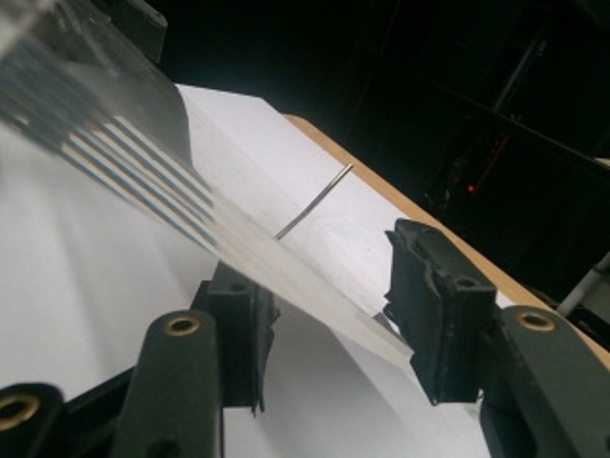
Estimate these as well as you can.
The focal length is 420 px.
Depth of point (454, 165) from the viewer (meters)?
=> 1.92
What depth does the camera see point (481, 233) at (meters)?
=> 1.90
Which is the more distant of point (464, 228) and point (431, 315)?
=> point (464, 228)
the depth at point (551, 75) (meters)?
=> 1.74
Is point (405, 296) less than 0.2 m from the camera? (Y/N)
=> Y
